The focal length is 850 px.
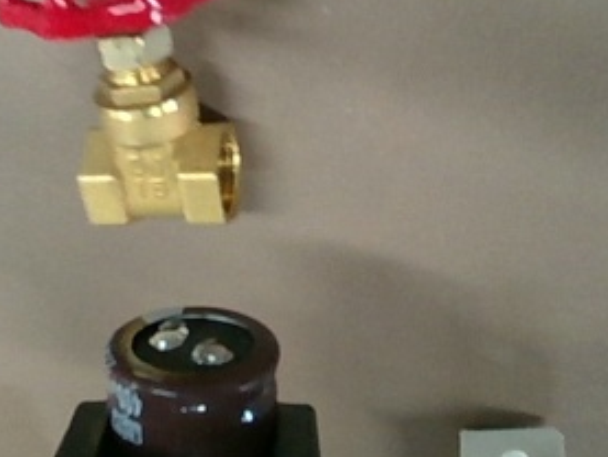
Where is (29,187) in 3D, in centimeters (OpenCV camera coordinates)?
(-7.4, -1.1, 22.5)

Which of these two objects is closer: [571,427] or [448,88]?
[448,88]

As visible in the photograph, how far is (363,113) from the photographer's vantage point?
0.670 feet

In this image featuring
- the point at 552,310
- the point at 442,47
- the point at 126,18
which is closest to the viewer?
the point at 126,18

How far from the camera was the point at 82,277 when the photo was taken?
0.234 m

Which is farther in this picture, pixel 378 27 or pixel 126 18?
pixel 378 27

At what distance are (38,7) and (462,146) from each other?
0.102 metres

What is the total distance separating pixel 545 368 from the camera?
0.224m

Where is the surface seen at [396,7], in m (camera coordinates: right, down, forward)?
(0.021, -0.051, 0.193)

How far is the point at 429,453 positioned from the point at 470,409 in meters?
0.018

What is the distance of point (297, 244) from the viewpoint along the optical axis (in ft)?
0.724

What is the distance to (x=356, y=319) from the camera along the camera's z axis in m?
0.227

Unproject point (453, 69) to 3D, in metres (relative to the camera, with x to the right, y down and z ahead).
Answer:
(0.034, -0.037, 0.197)

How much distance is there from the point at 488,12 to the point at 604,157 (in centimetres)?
4.4

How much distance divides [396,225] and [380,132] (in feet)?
0.079

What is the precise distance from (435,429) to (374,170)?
75mm

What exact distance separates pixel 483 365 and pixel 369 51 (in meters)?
0.087

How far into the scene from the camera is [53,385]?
0.250m

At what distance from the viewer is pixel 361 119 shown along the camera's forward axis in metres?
0.205

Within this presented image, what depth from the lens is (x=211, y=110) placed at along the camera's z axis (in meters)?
0.209

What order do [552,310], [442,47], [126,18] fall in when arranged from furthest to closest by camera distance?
1. [552,310]
2. [442,47]
3. [126,18]

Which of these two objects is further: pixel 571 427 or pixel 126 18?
pixel 571 427

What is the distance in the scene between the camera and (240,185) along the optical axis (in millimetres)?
213
